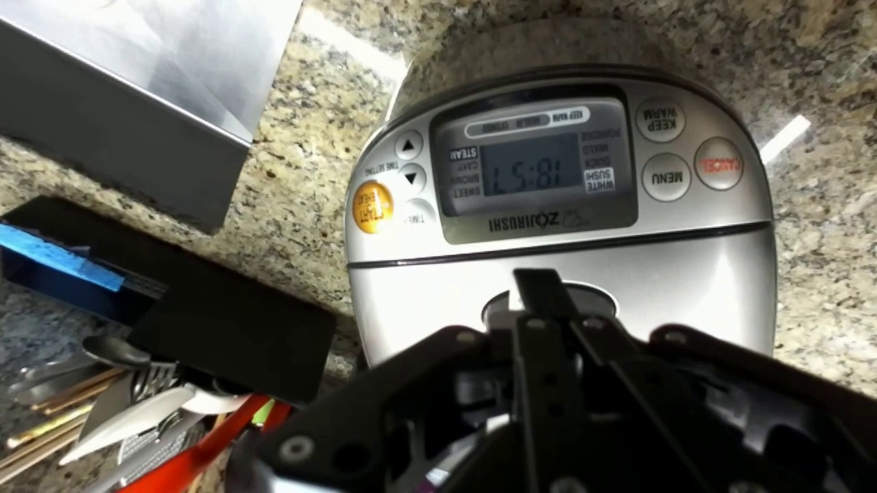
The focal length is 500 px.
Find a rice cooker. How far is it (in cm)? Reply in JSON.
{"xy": [562, 158], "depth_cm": 21.6}
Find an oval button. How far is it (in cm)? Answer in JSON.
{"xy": [373, 199], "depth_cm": 23.6}
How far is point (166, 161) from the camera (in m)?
0.441
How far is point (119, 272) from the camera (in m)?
0.457
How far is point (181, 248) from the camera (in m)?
0.495
